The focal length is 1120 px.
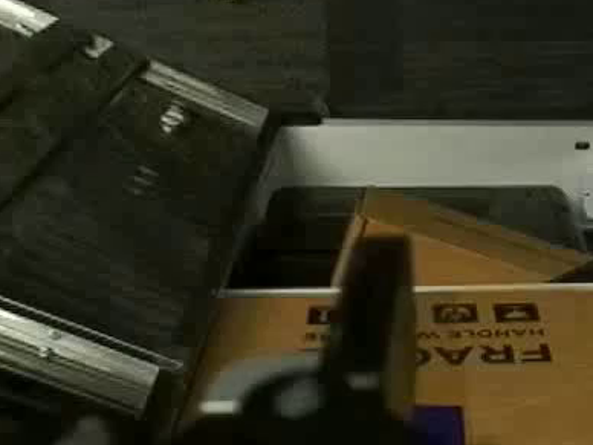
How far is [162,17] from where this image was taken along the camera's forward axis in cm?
200.5

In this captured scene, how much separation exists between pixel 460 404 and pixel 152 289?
0.248 metres

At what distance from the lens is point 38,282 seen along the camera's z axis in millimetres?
843

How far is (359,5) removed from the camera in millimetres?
1958

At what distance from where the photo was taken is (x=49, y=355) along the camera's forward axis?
2.563ft

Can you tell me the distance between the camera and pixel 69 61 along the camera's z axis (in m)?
1.273

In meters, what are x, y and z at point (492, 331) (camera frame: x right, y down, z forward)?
(0.167, 0.093, 0.950)

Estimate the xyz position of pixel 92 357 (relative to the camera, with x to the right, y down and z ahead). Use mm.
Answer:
(-129, 89, 787)

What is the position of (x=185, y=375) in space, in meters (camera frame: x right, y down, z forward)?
(-0.072, 0.105, 0.806)

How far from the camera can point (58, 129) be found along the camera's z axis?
109.3cm

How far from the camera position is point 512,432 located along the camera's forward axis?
0.799m

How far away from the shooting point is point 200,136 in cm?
125.0

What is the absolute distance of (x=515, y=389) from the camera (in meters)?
0.854
